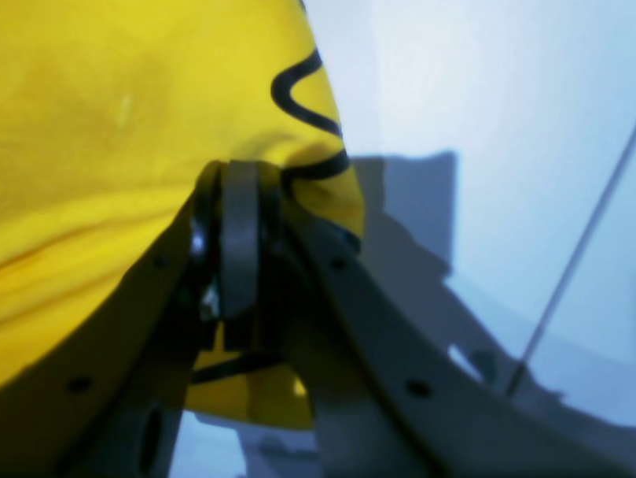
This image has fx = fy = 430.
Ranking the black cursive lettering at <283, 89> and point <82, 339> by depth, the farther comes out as the black cursive lettering at <283, 89>.
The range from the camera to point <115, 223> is 12.4 cm.
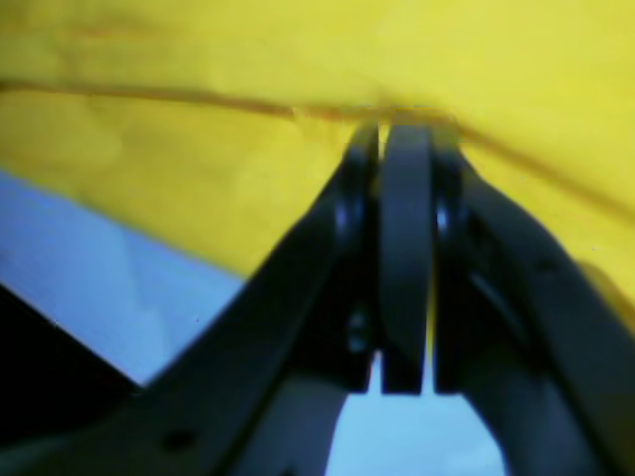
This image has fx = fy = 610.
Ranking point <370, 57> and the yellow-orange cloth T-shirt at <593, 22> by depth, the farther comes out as point <370, 57>.
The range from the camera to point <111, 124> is 39.9 cm.
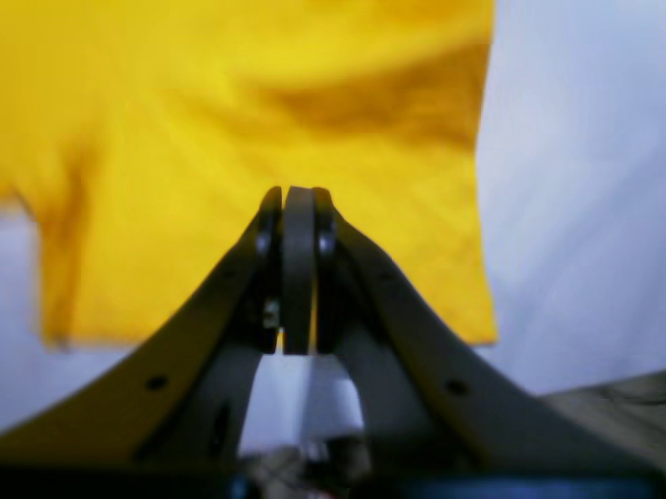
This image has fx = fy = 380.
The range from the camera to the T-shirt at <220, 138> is 18.2 cm.
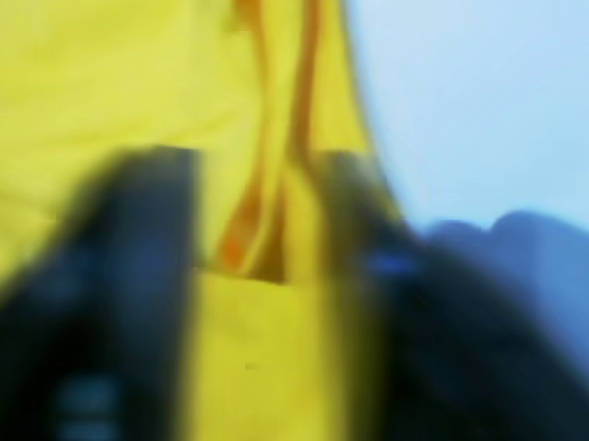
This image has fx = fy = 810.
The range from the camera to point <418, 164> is 16.1 cm.
